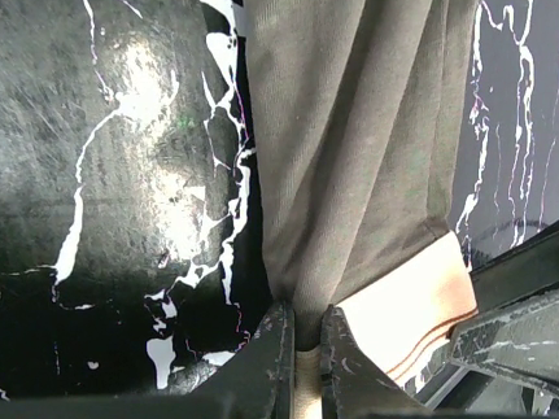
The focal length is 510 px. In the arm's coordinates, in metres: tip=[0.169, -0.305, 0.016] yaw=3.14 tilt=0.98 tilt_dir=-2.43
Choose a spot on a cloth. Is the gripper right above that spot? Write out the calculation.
Cloth: pixel (361, 21)
Where the gripper would land: (286, 308)
Gap right in the image ≈ 0.017 m
Gap up in the image ≈ 0.082 m
Image right, in the arm's axes = (cos(yaw), sin(yaw)) = (cos(3.14), sin(3.14)) = (-1.000, 0.002)
Image up, in the arm's axes = (-sin(yaw), cos(yaw)) = (-0.002, -1.000)
Move = gap right × image right + gap up × image up = 0.017 × (-1.000, 0.002) + 0.082 × (-0.002, -1.000) = (-0.017, -0.082) m
Goal = tip + move = (0.169, -0.305) + (-0.017, -0.082) = (0.152, -0.387) m
Length of the move = √((-0.017)² + (-0.082)²) = 0.084 m
Lined up (within 0.02 m)? 0.084 ≥ 0.02, so no
